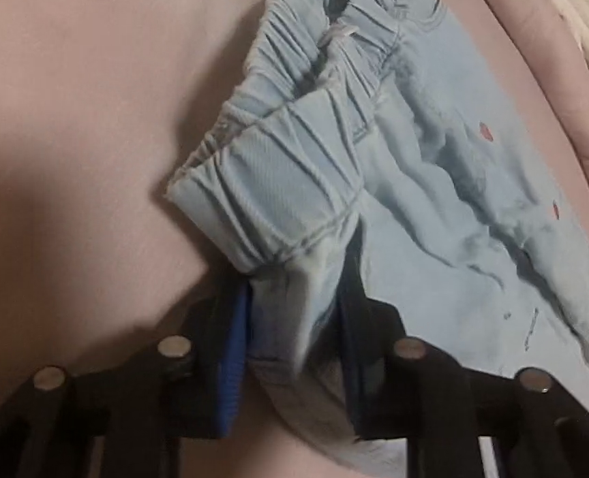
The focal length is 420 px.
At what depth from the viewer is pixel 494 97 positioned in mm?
272

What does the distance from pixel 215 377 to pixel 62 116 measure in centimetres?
7.3

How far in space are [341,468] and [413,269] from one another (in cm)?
8.4

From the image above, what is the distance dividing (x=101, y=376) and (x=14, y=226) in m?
0.04

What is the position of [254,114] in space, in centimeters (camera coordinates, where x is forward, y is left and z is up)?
(11.2, 1.1, 3.4)

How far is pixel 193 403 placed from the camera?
7.2 centimetres

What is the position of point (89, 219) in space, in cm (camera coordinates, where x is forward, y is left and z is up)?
(9.4, 5.0, 0.3)

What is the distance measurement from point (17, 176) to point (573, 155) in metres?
0.67

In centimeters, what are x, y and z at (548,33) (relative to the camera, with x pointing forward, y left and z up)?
(43.7, -34.4, 26.0)

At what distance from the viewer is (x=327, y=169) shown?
0.11m

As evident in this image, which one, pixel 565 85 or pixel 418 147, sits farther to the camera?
pixel 565 85

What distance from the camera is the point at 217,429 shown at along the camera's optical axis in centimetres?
7.0

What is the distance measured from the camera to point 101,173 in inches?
3.83

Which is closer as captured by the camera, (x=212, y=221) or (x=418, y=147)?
(x=212, y=221)

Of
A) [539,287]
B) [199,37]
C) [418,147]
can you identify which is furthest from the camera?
[539,287]

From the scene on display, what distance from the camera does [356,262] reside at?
11.6cm

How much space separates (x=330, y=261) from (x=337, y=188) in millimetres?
20

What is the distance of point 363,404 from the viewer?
0.244 ft

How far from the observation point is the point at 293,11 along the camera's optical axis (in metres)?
0.14

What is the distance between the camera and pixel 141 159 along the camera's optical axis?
0.11 meters

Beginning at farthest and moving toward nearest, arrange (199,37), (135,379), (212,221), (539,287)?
1. (539,287)
2. (199,37)
3. (212,221)
4. (135,379)

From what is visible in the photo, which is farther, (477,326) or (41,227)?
(477,326)

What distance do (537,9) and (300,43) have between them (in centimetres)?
48.3
